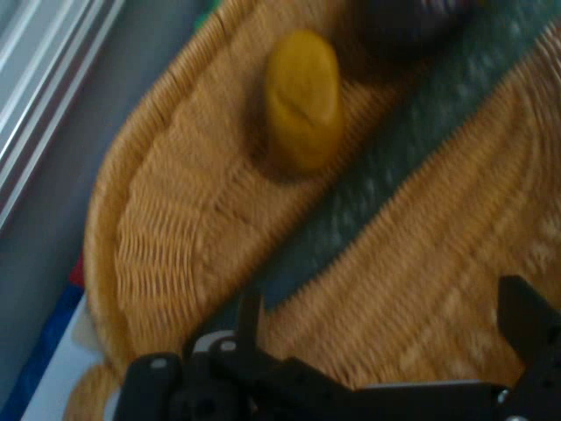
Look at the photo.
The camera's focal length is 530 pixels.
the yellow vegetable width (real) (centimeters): 4.7
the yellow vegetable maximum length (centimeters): 9.1
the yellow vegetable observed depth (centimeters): 32.2
